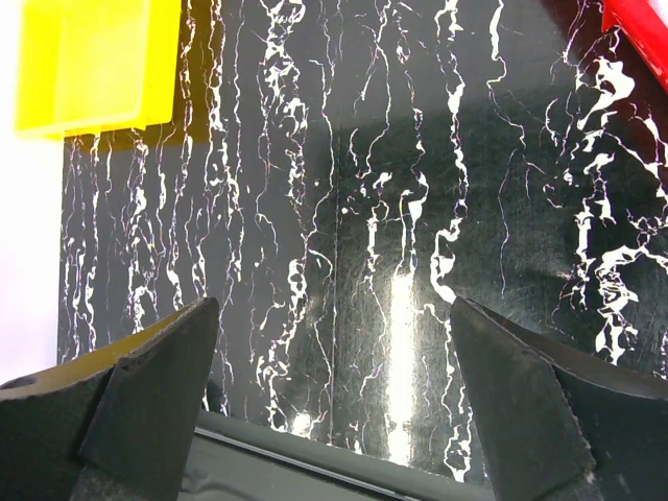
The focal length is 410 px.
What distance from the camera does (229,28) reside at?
1.774ft

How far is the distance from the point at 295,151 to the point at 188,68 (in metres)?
0.24

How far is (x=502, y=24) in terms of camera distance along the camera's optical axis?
366mm

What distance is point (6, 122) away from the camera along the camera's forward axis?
70.5 cm

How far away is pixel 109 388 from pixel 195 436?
1.773 feet

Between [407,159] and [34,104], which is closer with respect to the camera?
[407,159]

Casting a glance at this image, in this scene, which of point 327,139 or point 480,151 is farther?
point 327,139

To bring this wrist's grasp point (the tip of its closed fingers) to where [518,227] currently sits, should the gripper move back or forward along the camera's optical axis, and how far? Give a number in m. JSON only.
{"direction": "forward", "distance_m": 0.206}

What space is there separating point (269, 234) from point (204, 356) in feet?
1.20

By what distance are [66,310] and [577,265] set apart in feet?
2.61

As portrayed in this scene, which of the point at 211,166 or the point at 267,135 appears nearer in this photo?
the point at 267,135

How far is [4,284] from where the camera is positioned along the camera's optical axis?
27.84 inches

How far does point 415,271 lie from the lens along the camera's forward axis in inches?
15.79

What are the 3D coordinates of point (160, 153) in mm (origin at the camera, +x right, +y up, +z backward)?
(-265, 150, -604)

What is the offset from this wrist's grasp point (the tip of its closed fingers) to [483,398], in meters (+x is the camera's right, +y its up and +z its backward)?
(0.044, -0.023, 0.030)

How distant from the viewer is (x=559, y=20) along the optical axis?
13.51 inches

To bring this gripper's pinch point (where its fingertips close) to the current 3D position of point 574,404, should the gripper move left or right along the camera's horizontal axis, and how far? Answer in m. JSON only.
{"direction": "right", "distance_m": 0.045}

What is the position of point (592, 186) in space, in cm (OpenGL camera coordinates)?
(20.6, 5.6, -32.8)

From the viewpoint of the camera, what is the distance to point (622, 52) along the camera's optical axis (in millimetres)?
320

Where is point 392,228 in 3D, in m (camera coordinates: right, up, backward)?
(0.055, 0.027, -0.415)

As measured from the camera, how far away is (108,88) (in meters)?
0.67

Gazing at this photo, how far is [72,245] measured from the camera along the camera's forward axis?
2.365ft

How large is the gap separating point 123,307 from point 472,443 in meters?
0.54

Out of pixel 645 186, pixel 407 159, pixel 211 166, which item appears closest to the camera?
pixel 645 186

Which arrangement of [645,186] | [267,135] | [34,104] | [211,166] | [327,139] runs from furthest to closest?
[34,104], [211,166], [267,135], [327,139], [645,186]

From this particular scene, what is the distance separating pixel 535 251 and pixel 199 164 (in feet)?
1.43

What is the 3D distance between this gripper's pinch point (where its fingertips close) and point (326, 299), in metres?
0.30
